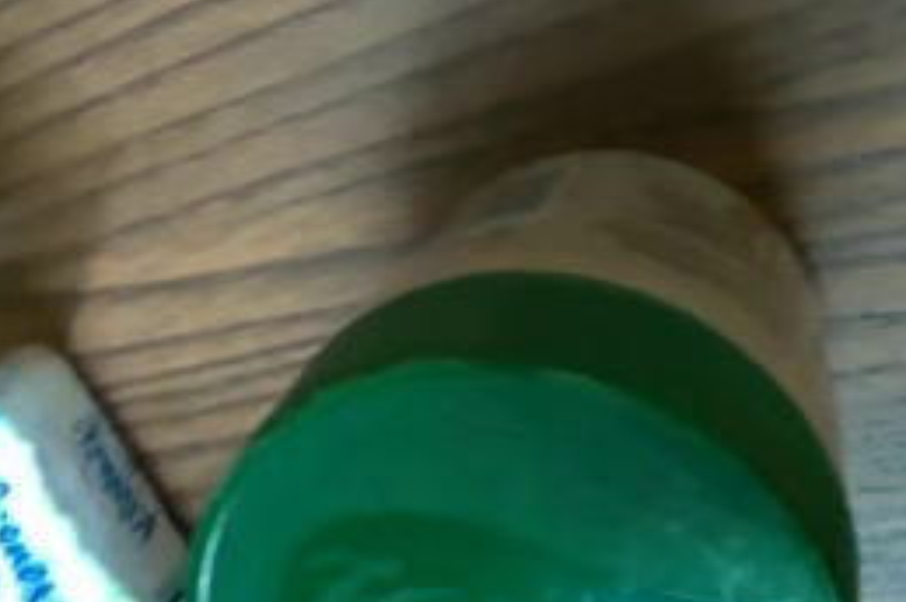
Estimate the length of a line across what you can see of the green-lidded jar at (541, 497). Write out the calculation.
Physical span ≈ 5.8 cm
Edge pixels: (218, 497), (844, 497)
Apparent span = 844 - 218 = 626 px
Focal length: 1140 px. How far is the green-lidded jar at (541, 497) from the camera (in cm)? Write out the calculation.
Distance from the camera = focal length × physical span / apparent span = 1140 × 5.8 / 626 = 10.6 cm
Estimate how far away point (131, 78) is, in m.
0.191
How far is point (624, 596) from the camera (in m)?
0.098
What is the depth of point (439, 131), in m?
0.182
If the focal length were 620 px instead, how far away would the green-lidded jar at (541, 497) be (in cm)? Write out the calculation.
Distance from the camera = focal length × physical span / apparent span = 620 × 5.8 / 626 = 5.7 cm
